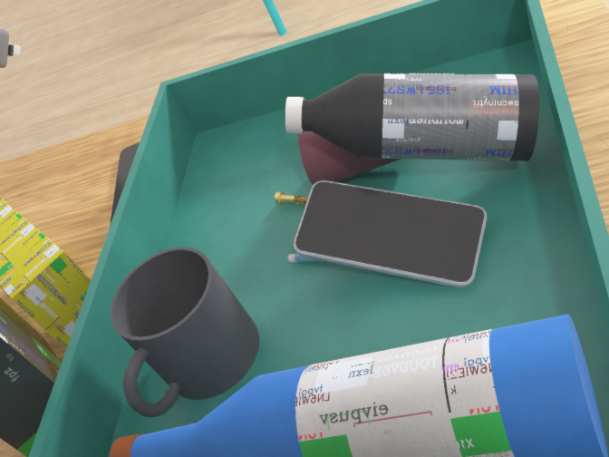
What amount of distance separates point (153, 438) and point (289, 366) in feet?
0.42

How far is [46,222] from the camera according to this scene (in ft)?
2.72

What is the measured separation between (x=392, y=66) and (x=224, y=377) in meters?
0.38

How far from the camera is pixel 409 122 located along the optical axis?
54.8 cm

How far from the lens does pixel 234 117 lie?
0.81 m

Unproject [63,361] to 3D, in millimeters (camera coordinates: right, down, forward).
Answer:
(-186, 103, 543)

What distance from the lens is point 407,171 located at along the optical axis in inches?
25.55

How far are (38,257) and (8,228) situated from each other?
7.5 centimetres

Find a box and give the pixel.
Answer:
(26, 267)

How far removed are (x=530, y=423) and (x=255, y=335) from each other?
27.4 cm

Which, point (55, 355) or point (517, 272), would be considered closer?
point (517, 272)

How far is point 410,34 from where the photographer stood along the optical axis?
715 mm

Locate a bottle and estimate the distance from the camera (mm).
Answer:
(425, 116), 546 mm

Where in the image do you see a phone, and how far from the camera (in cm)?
(392, 233), 56.2 cm

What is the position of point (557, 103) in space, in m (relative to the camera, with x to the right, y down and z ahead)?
(0.188, -0.092, 0.529)

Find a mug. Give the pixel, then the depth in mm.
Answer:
(192, 344), 515 mm

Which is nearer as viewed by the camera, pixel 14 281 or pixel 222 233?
pixel 14 281

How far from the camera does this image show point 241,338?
551 millimetres

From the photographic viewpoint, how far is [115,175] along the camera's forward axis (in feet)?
2.76

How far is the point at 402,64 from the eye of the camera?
742 mm
